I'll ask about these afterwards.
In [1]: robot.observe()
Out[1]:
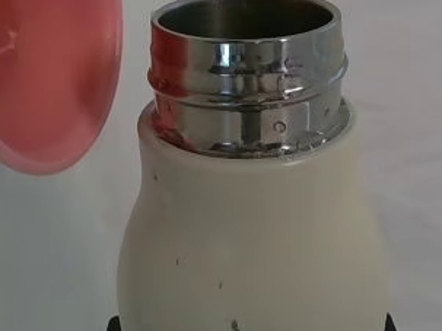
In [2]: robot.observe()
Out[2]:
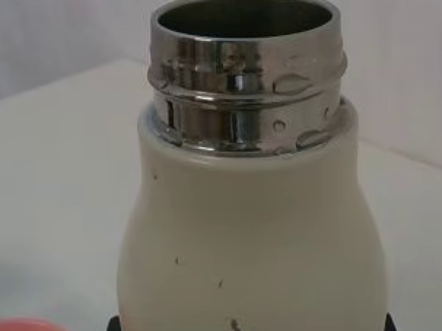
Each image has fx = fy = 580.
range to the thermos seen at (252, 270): 120 millimeters
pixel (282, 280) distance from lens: 121 millimeters
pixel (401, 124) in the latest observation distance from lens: 498 millimeters
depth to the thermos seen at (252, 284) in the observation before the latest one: 121 millimeters
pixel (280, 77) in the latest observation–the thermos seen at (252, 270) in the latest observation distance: 40 millimeters
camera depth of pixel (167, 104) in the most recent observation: 117 millimeters
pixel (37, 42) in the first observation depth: 144 millimeters
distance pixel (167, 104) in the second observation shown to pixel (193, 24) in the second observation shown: 29 millimeters
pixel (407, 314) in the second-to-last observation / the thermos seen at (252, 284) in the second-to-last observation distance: 366 millimeters
